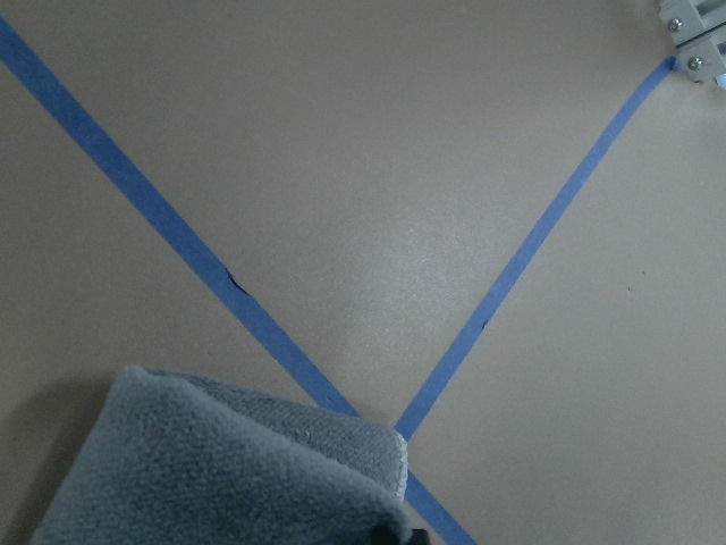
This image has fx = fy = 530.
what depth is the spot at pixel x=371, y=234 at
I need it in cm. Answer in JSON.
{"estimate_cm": 23.8}
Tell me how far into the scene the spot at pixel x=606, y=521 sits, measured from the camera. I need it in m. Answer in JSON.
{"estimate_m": 0.287}
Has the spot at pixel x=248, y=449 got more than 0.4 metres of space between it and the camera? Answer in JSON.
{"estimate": false}
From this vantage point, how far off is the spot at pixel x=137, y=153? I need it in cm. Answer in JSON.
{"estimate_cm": 19.2}
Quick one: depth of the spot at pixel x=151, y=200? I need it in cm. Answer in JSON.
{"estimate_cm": 19.2}
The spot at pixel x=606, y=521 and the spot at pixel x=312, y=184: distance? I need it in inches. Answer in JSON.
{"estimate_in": 9.5}
